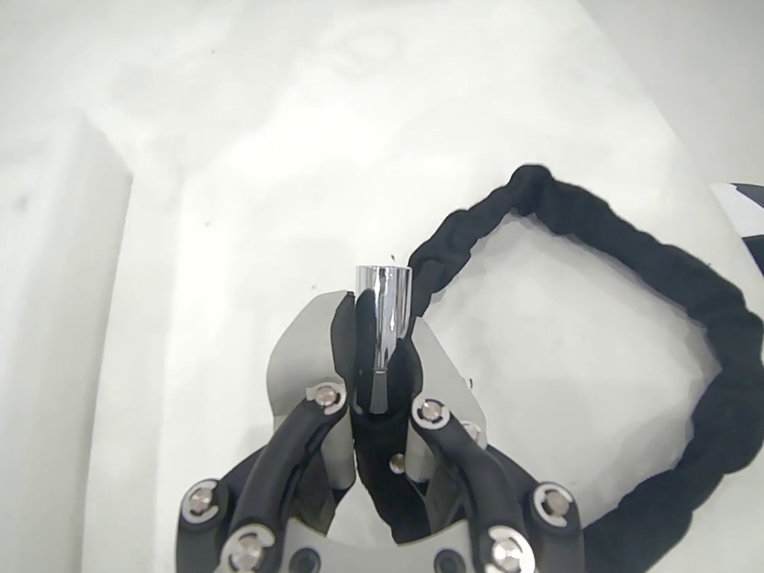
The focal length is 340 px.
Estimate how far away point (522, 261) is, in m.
0.195
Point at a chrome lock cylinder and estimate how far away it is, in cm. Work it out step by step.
Pixel: (382, 304)
Opposite edges: (377, 414), (384, 265)
Span in the image = √((384 - 377)² + (414 - 265)²) = 149 px
Physical span ≈ 4.9 cm
Depth = focal length · physical span / span in the image = 340 · 4.9 / 149 = 11.2 cm
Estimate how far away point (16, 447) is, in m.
0.122
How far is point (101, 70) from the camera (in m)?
0.256
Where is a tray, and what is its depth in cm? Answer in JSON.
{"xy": [20, 197], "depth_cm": 17.0}
